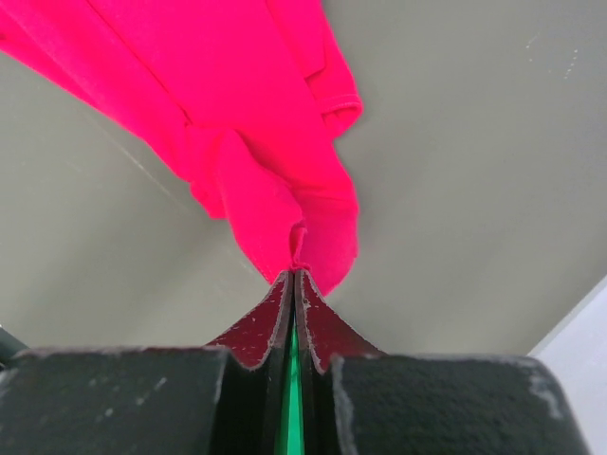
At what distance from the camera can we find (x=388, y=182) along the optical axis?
34.4cm

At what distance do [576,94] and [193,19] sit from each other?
0.360 meters

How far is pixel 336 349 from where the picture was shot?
76mm

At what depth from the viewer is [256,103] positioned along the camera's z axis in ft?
0.974

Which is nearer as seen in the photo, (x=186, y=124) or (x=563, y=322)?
(x=186, y=124)

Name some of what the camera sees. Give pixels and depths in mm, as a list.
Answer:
- pink t-shirt [247,104]: 296 mm

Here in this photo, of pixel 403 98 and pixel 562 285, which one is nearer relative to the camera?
pixel 403 98

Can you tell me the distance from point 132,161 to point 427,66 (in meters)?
0.270

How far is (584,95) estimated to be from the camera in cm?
36.2

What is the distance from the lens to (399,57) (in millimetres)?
326

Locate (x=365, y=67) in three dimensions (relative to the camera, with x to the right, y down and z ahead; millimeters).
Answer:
(54, -142, 323)

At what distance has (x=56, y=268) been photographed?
0.310m

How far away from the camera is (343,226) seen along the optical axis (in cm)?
32.5

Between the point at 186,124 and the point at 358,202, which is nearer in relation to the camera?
the point at 186,124

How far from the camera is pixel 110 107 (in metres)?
0.276

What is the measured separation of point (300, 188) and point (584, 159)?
0.297 meters

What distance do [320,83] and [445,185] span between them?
15.1 cm

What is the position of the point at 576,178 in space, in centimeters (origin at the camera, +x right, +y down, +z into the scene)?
(27.9, -5.3, 37.6)
